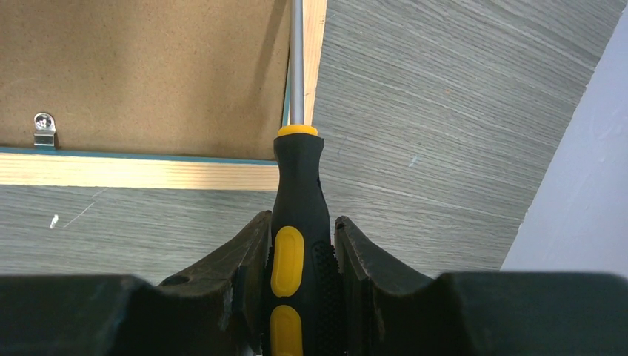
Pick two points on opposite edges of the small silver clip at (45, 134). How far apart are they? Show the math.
True span ≈ 1.8 cm
Opposite edges: (45, 113), (45, 149)
Span in the image = 149 − 113 = 36 px
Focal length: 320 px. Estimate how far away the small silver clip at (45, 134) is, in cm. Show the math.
Depth = focal length × true span / span in the image = 320 × 1.8 / 36 = 16.0 cm
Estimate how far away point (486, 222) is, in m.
0.277
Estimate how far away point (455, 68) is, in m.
0.221
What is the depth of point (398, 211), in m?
0.243
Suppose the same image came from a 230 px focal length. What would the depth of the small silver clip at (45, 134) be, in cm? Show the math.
Depth = focal length × true span / span in the image = 230 × 1.8 / 36 = 11.5 cm
